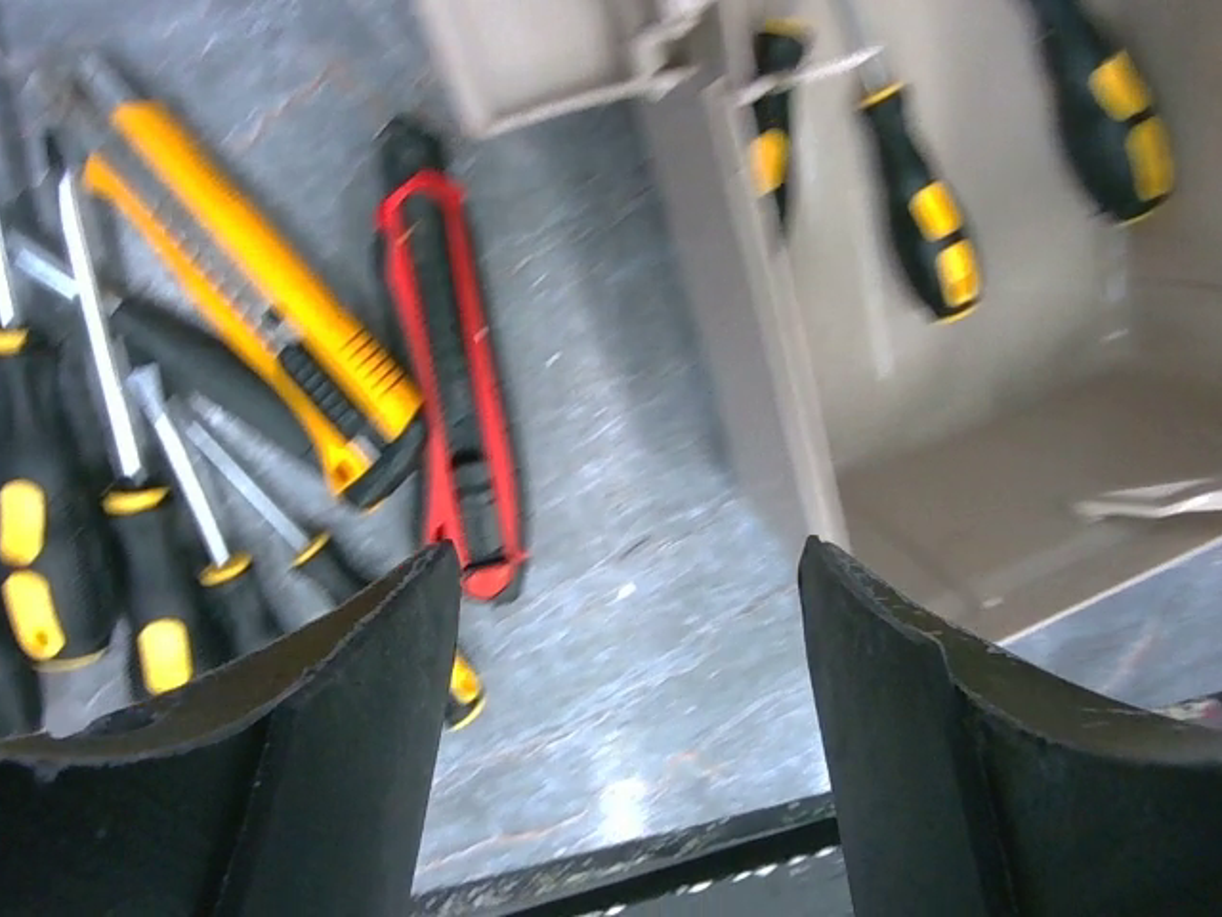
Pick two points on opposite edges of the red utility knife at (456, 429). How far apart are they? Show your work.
Physical span ≈ 15.6 cm
Opposite edges: (407, 119), (484, 598)
Span in the image = √((484 - 407)² + (598 - 119)²) = 485 px
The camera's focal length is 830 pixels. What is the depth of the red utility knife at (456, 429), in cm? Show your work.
Depth = focal length × physical span / span in the image = 830 × 15.6 / 485 = 26.7 cm
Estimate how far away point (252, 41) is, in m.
0.233
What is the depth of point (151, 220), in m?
0.228
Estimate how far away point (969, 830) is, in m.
0.074
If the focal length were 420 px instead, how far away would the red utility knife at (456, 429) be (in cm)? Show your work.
Depth = focal length × physical span / span in the image = 420 × 15.6 / 485 = 13.5 cm
